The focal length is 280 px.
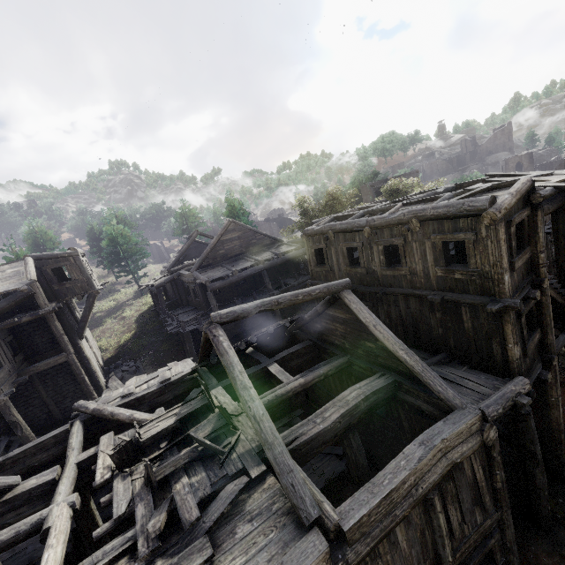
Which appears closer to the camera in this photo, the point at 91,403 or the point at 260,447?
the point at 260,447

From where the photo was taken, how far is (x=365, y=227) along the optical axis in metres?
11.5

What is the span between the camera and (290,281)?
2380 cm

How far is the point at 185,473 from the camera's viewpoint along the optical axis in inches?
269

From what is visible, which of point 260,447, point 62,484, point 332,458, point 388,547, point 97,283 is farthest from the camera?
point 97,283

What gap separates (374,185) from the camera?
41750mm

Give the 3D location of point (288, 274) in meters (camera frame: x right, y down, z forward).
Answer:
(0.52, -0.68, 25.73)

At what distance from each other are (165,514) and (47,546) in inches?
110

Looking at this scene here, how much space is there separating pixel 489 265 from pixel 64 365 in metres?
22.7

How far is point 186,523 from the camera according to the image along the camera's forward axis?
573 centimetres

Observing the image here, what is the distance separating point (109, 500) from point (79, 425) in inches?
184

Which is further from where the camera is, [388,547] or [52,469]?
[52,469]

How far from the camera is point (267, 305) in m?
9.02

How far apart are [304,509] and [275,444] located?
123cm

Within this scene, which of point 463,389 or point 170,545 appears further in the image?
point 463,389

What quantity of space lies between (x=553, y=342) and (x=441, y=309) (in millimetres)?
3715

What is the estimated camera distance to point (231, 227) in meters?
22.9

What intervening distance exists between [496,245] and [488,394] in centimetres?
409

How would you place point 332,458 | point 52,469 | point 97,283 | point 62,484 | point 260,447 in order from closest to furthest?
point 260,447 → point 62,484 → point 52,469 → point 332,458 → point 97,283

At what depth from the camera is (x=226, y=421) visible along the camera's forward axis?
8.08 metres

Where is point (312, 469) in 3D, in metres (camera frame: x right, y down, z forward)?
(1.31, 8.06, 12.19)

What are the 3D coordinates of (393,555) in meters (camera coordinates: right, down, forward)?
(2.20, 5.42, 5.60)

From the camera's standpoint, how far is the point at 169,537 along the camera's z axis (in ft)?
18.7
